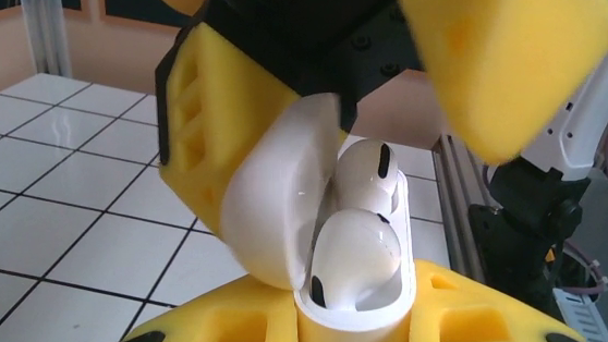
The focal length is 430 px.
Q1. need width of the earbud @ (357,244)
I need it in cm. Format: JSON
A1. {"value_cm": 1.4}

Q2. Report the depth value at the charging case. I need it in cm. Format: JSON
A2. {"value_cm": 7.3}

